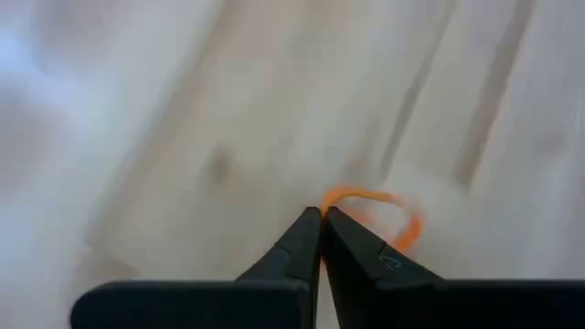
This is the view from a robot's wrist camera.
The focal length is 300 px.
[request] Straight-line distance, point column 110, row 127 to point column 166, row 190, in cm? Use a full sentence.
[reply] The vector from point column 110, row 127 to point column 166, row 190 has a length of 5.1 centimeters.
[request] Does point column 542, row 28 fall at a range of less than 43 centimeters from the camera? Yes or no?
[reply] yes
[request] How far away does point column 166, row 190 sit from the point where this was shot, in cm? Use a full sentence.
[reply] Looking through the camera, point column 166, row 190 is about 15.9 centimeters away.
